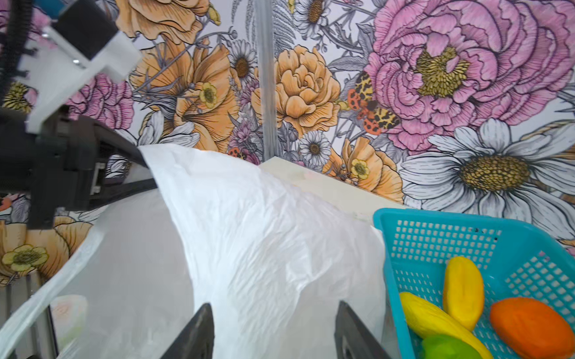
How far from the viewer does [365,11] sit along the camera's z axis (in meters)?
0.539

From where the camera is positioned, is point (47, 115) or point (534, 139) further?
point (534, 139)

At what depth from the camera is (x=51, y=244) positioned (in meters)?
0.453

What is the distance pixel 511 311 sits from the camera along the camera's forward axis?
0.326 meters

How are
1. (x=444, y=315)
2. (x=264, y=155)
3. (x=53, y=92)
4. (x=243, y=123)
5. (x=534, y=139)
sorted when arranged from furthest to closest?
(x=264, y=155) → (x=243, y=123) → (x=534, y=139) → (x=444, y=315) → (x=53, y=92)

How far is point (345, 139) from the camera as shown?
0.692 m

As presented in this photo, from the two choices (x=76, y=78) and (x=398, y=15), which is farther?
(x=398, y=15)

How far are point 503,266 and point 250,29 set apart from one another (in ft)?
2.634

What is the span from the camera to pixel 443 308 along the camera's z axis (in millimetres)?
372

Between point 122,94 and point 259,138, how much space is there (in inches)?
17.83

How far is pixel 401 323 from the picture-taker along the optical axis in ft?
0.886

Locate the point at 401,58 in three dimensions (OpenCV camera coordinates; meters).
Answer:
(0.253, -0.253, 0.526)

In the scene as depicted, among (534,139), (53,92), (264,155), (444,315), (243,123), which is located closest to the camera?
(53,92)

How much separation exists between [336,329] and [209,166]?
0.158m

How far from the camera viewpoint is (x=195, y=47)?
573mm

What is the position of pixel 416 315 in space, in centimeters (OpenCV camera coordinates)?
(19.0, 18.9, 33.5)

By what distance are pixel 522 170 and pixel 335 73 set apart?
451 mm

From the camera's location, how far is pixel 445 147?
1.756ft

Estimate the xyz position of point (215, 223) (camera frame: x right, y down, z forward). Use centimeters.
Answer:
(-5.6, 3.2, 16.7)

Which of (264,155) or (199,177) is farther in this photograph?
(264,155)

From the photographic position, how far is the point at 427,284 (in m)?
0.428

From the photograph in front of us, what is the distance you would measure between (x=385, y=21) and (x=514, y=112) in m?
0.304

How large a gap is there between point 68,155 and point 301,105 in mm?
664
